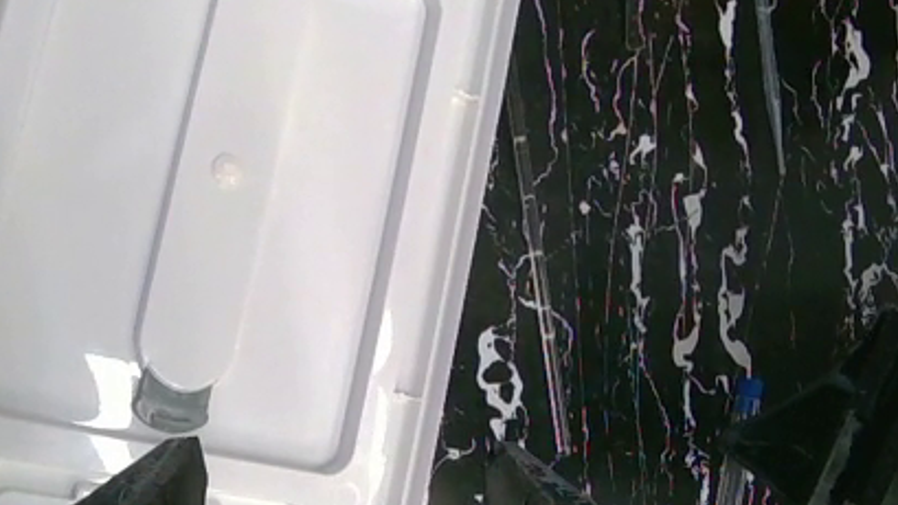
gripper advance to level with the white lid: 17 centimetres
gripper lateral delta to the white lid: Left 6 centimetres
